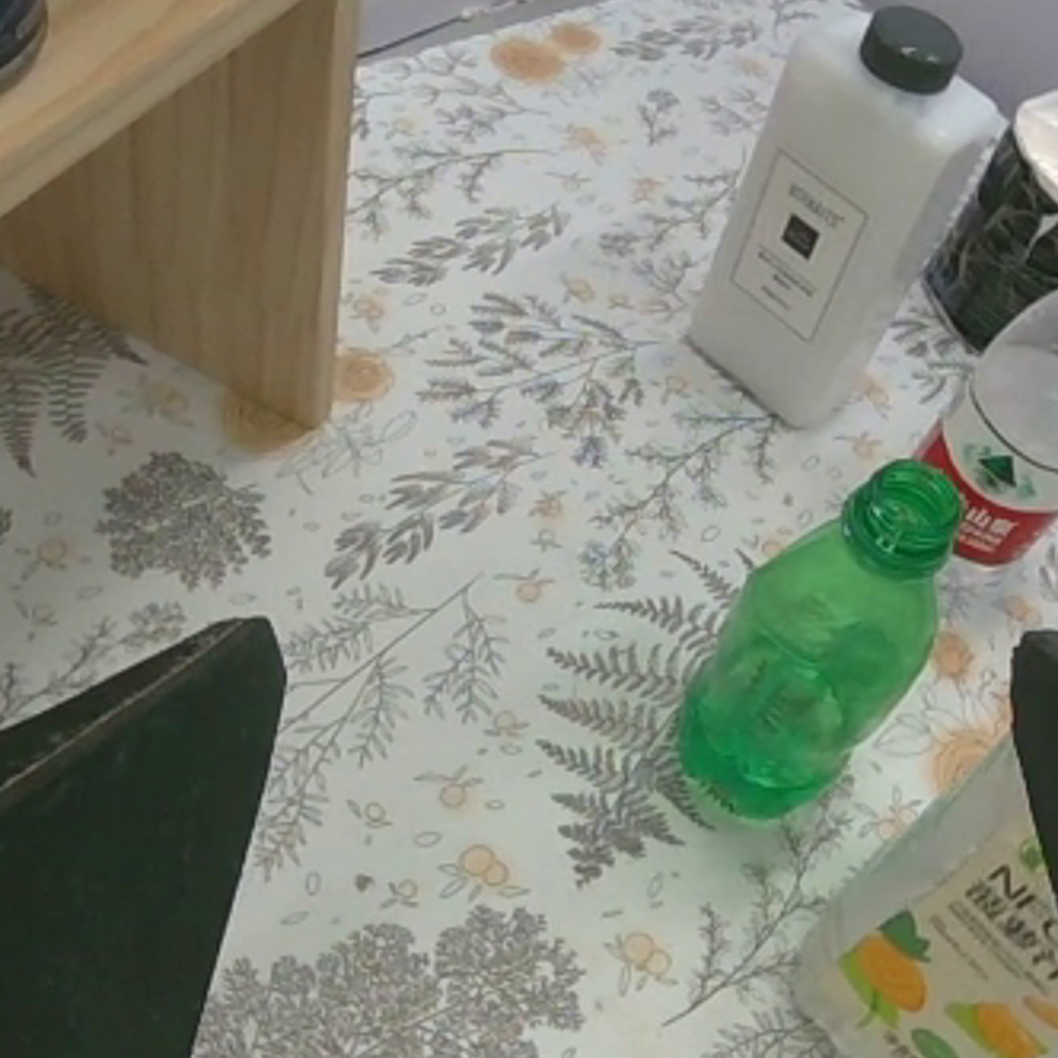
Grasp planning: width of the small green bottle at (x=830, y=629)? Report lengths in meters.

About 0.058 m

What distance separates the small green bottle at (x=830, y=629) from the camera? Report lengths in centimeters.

About 35.7 cm

